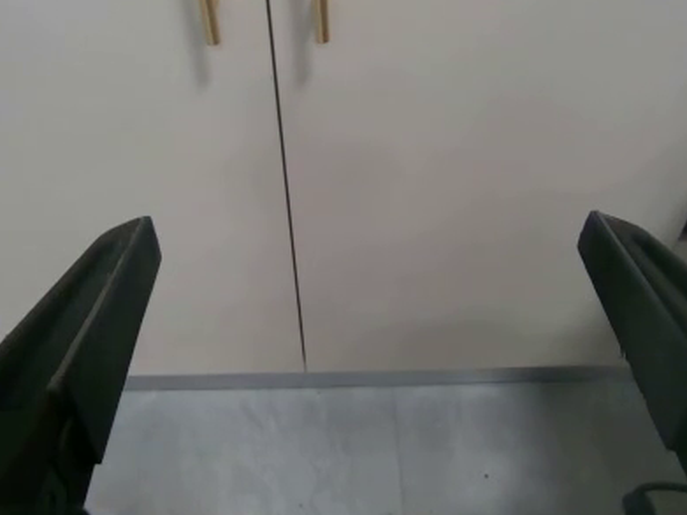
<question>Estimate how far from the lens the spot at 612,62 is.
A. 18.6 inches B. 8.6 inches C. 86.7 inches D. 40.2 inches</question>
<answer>A</answer>
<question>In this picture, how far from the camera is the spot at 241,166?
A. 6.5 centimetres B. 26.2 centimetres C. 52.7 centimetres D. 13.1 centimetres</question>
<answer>C</answer>
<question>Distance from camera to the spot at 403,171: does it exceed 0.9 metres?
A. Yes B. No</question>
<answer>B</answer>
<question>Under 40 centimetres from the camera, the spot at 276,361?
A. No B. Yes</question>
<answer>A</answer>
